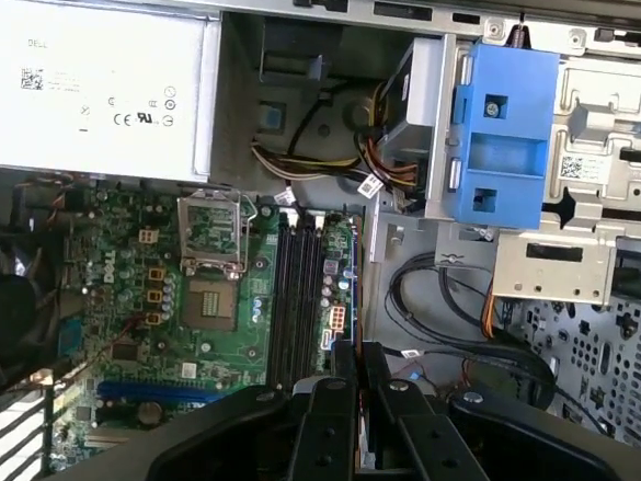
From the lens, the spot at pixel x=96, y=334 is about 0.356 meters away.
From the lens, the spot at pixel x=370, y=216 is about 0.360 meters away.
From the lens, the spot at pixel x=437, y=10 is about 0.193 meters away.
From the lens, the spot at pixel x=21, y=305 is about 0.265 meters away.
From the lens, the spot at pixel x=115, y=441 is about 0.351 meters away.
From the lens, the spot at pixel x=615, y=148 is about 0.206 meters away.
